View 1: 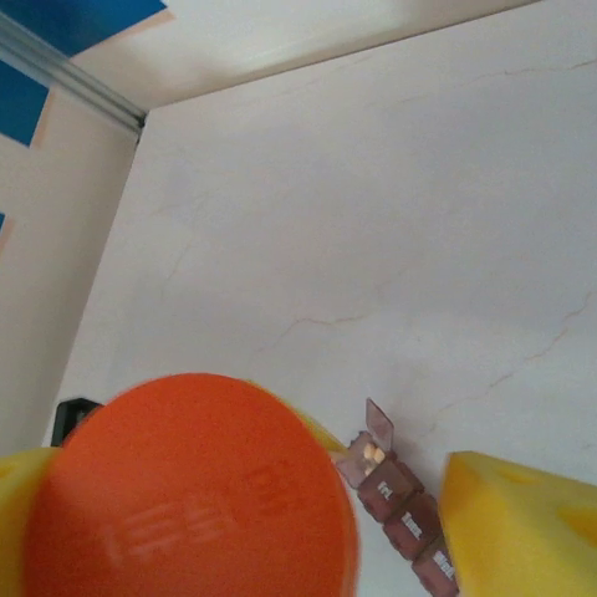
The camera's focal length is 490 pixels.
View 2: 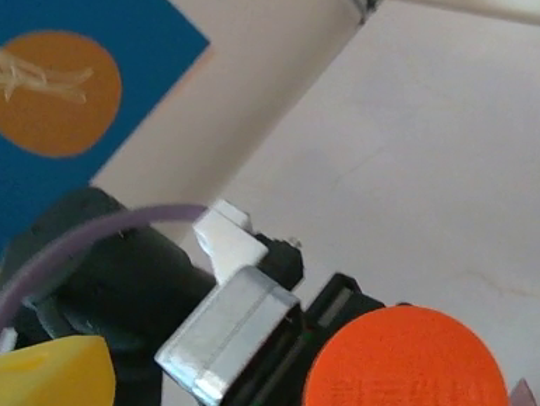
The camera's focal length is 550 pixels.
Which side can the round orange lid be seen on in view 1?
left
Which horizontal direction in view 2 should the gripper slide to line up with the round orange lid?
right
